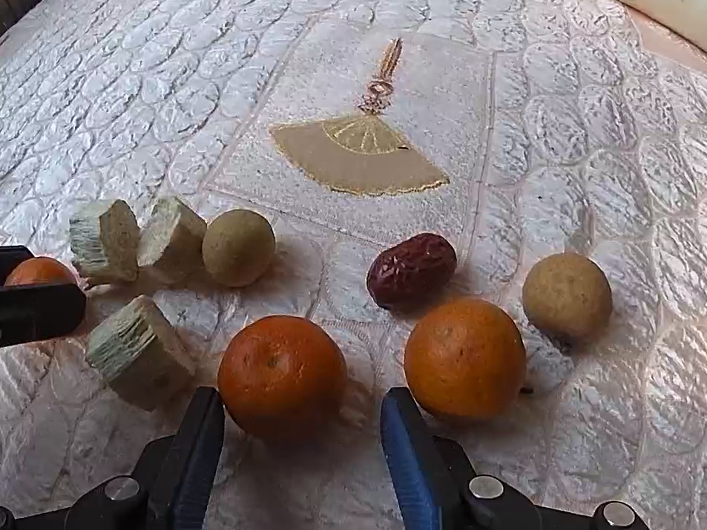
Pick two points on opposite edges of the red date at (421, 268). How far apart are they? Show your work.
Real size ≈ 2.9 cm
Edge pixels: (370, 295), (455, 252)
Size in the image = sqrt((455 - 370)^2 + (295 - 252)^2) = 95 px
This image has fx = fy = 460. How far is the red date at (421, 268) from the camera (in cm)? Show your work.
Depth = focal length * real size / size in the image = 460 * 2.9 / 95 = 14.0 cm
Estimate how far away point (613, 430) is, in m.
0.11
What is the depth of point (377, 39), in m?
0.21
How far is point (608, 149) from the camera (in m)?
0.15
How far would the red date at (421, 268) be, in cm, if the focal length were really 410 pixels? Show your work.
Depth = focal length * real size / size in the image = 410 * 2.9 / 95 = 12.5 cm
